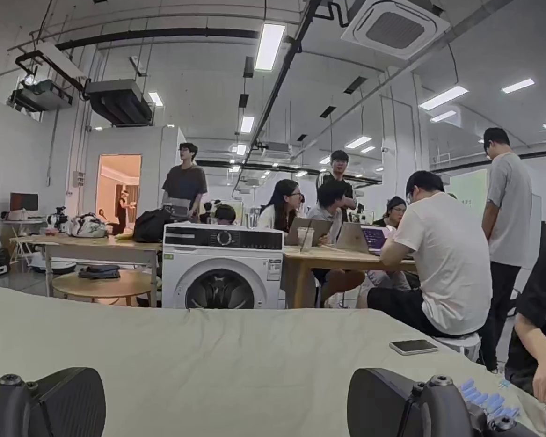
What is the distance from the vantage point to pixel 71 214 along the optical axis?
15.683 ft

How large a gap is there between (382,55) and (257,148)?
4625 mm

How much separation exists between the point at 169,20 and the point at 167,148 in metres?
2.934

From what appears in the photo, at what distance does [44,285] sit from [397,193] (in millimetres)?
7006

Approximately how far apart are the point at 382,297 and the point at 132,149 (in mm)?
6140

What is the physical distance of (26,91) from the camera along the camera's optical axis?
3304mm

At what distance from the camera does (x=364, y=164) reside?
818.7cm

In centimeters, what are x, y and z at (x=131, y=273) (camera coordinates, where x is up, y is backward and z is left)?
(-40.4, -177.3, 106.2)

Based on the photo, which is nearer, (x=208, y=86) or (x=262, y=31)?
(x=262, y=31)

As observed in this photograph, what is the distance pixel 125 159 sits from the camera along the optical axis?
573.8 cm

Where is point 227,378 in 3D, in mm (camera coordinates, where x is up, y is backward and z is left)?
(-306, -442, 79)

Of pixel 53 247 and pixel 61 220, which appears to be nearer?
pixel 53 247

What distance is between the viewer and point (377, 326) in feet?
2.662

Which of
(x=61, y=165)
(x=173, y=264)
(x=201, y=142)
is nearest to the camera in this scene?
(x=173, y=264)

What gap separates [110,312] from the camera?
0.691 meters

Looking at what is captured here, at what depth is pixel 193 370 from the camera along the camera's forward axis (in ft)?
1.489

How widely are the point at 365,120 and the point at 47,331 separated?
8310 mm

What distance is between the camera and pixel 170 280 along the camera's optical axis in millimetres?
1180

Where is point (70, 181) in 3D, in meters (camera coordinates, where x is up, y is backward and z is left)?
(0.966, -4.723, 4.420)

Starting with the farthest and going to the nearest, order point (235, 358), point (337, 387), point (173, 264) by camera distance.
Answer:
point (173, 264), point (235, 358), point (337, 387)

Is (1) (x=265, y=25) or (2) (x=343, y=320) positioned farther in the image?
(1) (x=265, y=25)

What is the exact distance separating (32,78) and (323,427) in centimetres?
633.6

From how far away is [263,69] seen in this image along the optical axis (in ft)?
13.309
